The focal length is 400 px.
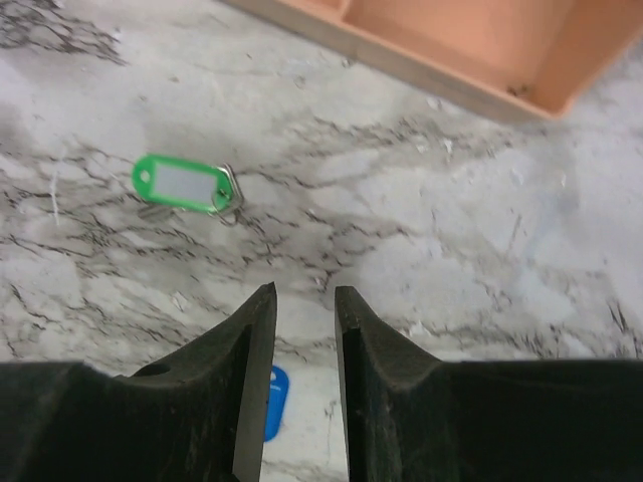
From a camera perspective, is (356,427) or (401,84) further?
(401,84)

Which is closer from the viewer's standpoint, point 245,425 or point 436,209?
point 245,425

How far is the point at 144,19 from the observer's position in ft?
0.56

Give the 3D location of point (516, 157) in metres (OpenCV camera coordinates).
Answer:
(0.087, -0.039, 0.177)

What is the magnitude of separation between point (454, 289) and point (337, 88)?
110mm

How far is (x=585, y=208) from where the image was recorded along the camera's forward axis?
0.592 feet

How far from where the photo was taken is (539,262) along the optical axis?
0.19 meters

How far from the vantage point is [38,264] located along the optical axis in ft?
0.67

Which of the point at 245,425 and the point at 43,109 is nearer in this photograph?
the point at 245,425

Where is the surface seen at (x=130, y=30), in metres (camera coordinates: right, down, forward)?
(-0.086, -0.094, 0.174)

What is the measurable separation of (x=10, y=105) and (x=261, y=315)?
0.571 ft

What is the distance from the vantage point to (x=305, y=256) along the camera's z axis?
194mm

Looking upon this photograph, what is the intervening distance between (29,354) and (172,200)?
5.02 inches

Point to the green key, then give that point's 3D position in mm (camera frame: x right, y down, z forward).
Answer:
(181, 186), at (-68, -27, 188)

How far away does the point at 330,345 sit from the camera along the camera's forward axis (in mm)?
206

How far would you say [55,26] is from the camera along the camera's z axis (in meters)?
0.17

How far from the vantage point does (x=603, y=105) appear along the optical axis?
0.17 metres

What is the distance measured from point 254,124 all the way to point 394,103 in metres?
0.06
